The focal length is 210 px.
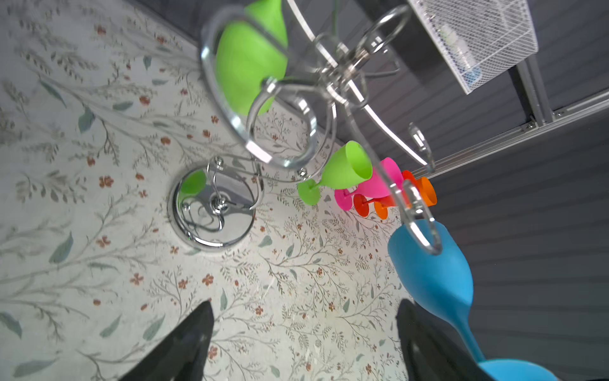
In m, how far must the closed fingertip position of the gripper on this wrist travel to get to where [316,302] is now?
0.407

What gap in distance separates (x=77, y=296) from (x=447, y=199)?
0.965 m

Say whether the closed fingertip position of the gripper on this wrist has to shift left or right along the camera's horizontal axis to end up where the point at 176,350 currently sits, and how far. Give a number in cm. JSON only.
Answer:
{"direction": "left", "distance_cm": 4.0}

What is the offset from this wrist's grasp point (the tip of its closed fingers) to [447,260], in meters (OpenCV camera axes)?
(0.157, 0.021, 0.140)

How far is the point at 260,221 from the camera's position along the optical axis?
17.29 inches

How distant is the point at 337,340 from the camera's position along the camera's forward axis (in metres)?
0.463

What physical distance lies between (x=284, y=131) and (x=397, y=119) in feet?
1.196

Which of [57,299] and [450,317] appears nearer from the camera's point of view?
[450,317]

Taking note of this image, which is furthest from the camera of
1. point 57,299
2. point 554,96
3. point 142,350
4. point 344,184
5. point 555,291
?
point 554,96

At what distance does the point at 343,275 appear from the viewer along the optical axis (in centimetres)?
53.6

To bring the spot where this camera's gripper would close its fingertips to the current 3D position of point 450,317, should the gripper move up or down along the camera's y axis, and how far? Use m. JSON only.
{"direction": "down", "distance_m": 0.067}

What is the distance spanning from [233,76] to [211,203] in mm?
205

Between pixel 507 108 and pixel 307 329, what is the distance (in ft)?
2.527

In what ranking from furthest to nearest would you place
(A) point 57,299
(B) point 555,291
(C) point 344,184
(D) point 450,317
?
(B) point 555,291, (C) point 344,184, (A) point 57,299, (D) point 450,317

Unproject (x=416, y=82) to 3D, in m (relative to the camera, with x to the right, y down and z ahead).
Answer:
(0.292, -0.265, 0.560)

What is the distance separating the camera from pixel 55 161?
0.279 meters

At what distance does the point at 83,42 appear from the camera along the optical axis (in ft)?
1.119

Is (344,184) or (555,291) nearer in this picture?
(344,184)

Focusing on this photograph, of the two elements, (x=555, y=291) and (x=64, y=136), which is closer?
(x=64, y=136)

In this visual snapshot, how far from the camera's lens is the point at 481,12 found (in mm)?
353

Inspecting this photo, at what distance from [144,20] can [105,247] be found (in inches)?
16.15

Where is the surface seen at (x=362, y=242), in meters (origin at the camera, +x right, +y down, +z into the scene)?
(0.168, 0.142, 0.627)

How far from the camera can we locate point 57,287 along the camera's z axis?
0.247 m

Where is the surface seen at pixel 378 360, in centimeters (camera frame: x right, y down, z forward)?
(17.8, 38.4, 51.7)

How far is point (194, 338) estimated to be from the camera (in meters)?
0.079

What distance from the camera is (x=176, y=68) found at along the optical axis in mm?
429

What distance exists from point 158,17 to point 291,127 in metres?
0.355
